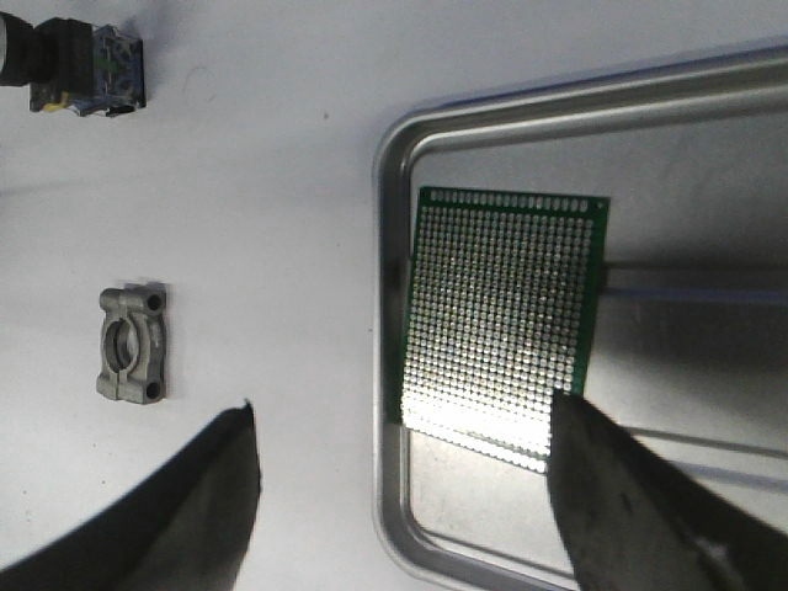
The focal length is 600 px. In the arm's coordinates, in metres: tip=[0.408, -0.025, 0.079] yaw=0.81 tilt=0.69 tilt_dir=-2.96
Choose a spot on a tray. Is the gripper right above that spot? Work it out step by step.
Tray: at (682, 142)
Where the gripper would land: (541, 394)
Gap right in the image ≈ 0.039 m
Gap up in the image ≈ 0.065 m
Image right, in the arm's axes = (cos(yaw), sin(yaw)) = (cos(0.81), sin(0.81)) = (0.689, 0.724)
Image up, in the arm's axes = (-sin(yaw), cos(yaw)) = (-0.724, 0.689)
Move = gap right · image right + gap up · image up = 0.039 · (0.689, 0.724) + 0.065 · (-0.724, 0.689) = (-0.020, 0.073) m
Target = tip + move = (0.408, -0.025) + (-0.020, 0.073) = (0.388, 0.048) m
Length of the move = √((-0.020)² + 0.073²) = 0.076 m
Lined up (within 0.02 m)? 0.076 ≥ 0.02, so no
